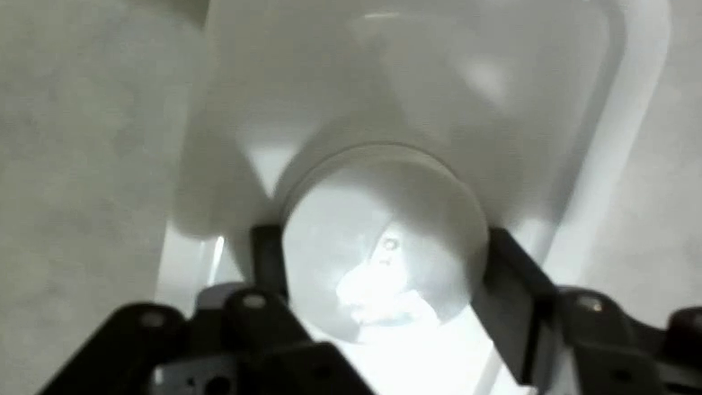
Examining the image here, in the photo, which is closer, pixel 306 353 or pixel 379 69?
pixel 306 353

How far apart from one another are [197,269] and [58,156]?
30.1cm

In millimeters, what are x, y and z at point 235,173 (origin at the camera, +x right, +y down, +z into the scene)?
(-29, -6, 164)

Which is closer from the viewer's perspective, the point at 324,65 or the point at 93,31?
the point at 324,65

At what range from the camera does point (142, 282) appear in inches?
18.09

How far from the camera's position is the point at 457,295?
0.17 metres

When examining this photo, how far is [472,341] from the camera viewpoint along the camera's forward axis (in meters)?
0.20

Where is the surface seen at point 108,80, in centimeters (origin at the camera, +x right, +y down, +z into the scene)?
(-15.4, -7.4, 40.3)

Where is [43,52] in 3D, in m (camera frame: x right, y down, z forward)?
(-0.195, -0.092, 0.398)

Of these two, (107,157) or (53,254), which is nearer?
(107,157)

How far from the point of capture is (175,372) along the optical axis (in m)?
0.11

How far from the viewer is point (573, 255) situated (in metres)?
0.18

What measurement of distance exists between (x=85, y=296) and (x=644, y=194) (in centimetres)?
37.9

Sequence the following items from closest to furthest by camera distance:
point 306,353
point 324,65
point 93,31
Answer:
point 306,353 < point 324,65 < point 93,31

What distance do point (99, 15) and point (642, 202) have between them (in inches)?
13.65

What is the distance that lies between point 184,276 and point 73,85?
0.28m

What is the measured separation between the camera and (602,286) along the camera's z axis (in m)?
0.44

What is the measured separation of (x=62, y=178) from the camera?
17.02 inches

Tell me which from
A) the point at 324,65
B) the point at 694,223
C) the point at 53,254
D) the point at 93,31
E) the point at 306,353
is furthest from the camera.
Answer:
the point at 53,254

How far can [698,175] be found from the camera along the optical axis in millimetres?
412

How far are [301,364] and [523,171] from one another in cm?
9.9

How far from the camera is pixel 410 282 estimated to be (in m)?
0.17
